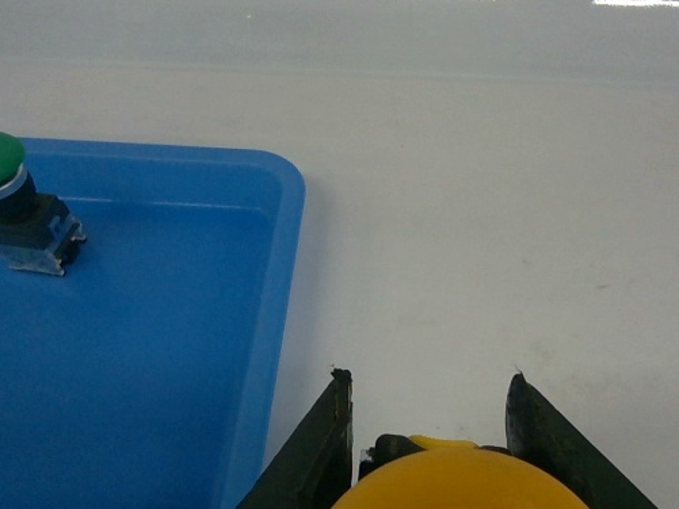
(1) Please tell me whether the surface at x=503, y=502 or the blue box seen at x=141, y=385 is farther from the camera.
Solution: The blue box seen at x=141, y=385 is the farther one.
(2) I want to know how far the green button seen at x=4, y=201 is from the camera.
Solution: Close to 273 mm.
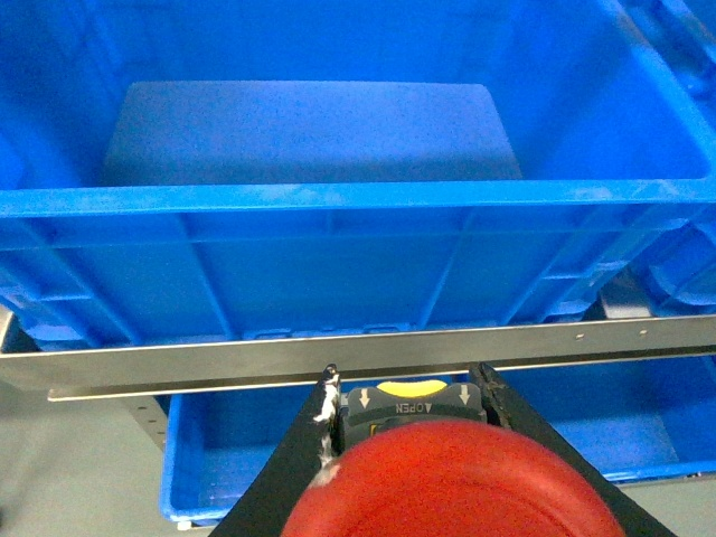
(3) Please tell me whether the blue box seen at x=358, y=198 or the red button seen at x=454, y=486 is farther from the camera.
Solution: The blue box is the farther one.
(4) I want to know how far the surface at x=377, y=165 is from the camera.
Solution: Close to 451 mm.
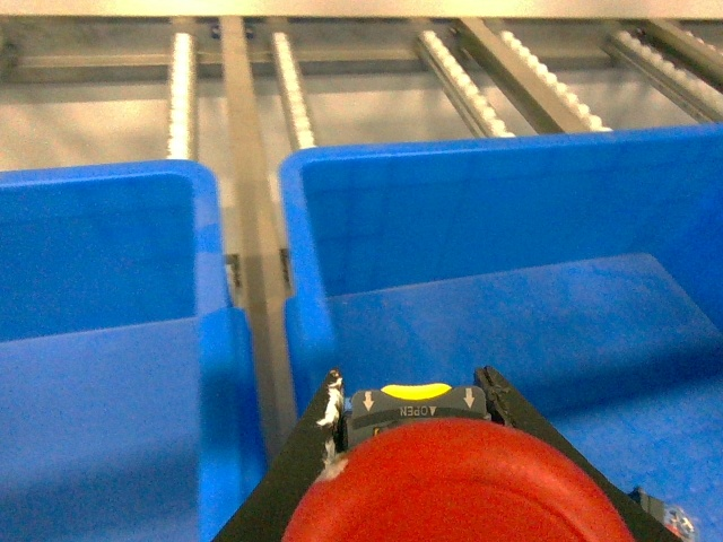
(5) Please tell me whether the red button seen at x=458, y=492 or the surface at x=54, y=404 is farther from the camera.
Solution: The surface at x=54, y=404 is the farther one.
(6) I want to know how far the surface at x=656, y=376 is from the camera.
Solution: Close to 419 mm.
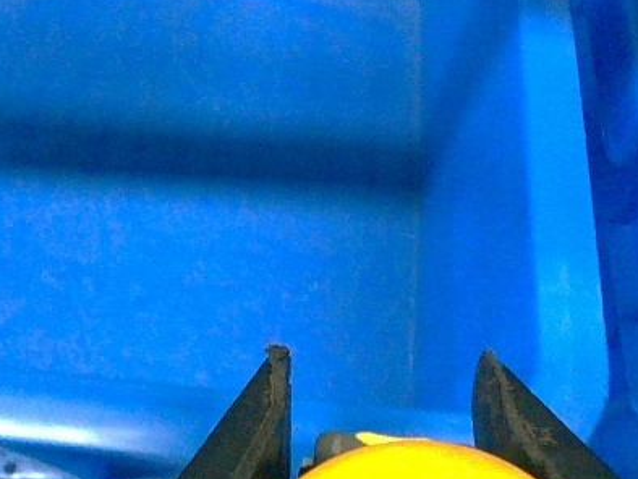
(7) Please tell me whether the surface at x=104, y=125 or the surface at x=204, y=314 is farther from the camera.
Solution: The surface at x=104, y=125 is the farther one.
(8) I want to know how far the surface at x=76, y=219 is from the camera.
Solution: Close to 336 mm.
